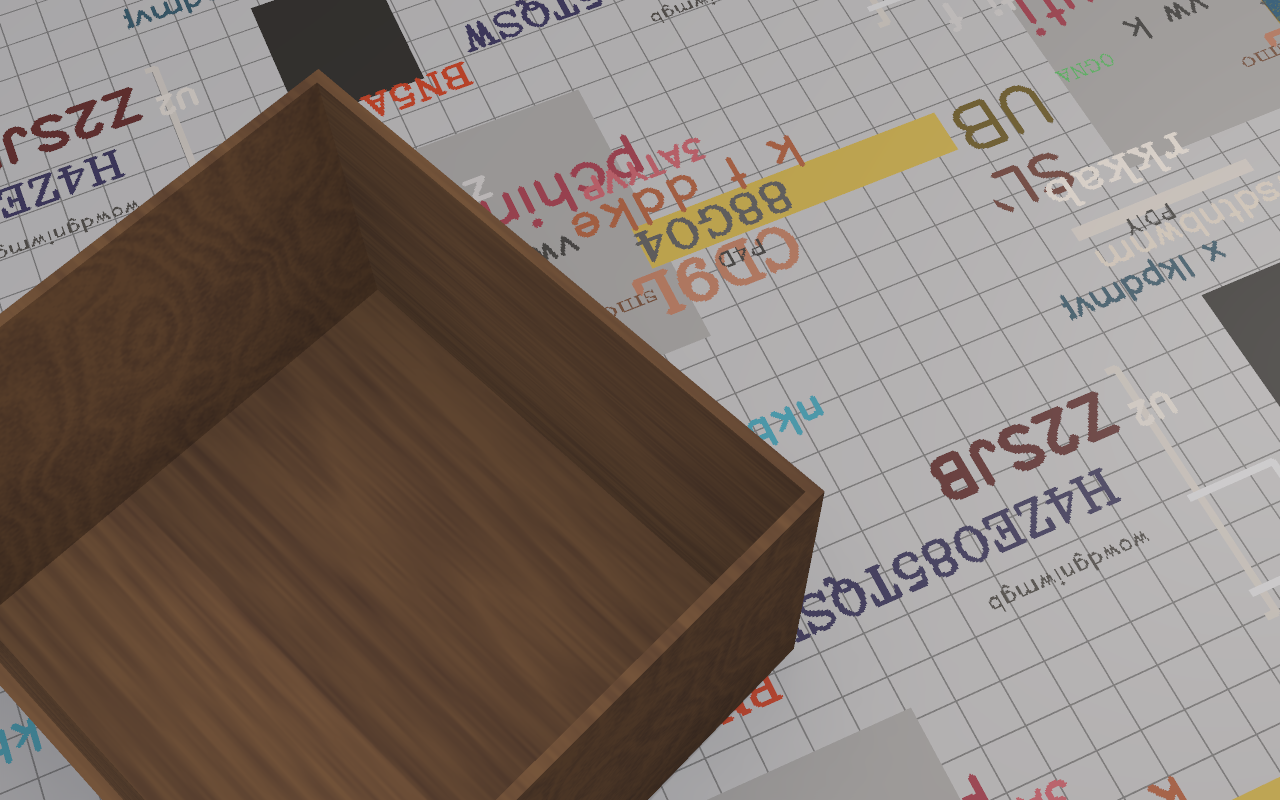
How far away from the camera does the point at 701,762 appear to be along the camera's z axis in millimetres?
359

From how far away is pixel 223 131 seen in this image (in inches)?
17.17

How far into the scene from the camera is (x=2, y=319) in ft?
1.035

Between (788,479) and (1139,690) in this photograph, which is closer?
(788,479)

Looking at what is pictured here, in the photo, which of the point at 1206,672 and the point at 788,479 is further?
the point at 1206,672

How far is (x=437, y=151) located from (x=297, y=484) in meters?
0.097

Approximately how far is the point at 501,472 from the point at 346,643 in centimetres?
5.2

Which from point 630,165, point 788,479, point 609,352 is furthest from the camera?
point 630,165

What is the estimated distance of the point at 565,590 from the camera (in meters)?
0.374

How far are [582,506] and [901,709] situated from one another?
8.3cm

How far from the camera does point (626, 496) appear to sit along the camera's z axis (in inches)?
14.80

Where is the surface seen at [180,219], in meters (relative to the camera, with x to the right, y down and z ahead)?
(-0.090, -0.035, 0.335)

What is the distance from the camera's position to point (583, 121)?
1.430ft

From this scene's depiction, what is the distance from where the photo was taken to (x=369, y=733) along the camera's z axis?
1.181ft

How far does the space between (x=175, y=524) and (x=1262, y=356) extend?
0.254 metres

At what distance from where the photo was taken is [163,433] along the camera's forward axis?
14.95 inches

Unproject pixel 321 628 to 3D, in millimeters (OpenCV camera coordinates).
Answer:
(-69, 50, 371)

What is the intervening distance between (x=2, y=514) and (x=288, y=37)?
15.8 centimetres

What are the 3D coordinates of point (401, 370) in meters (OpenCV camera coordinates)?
(-0.056, -0.007, 0.400)

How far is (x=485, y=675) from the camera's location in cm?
36.5

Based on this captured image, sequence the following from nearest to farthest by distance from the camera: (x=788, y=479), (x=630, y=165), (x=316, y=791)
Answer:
(x=788, y=479), (x=316, y=791), (x=630, y=165)

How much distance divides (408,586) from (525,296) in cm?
7.8
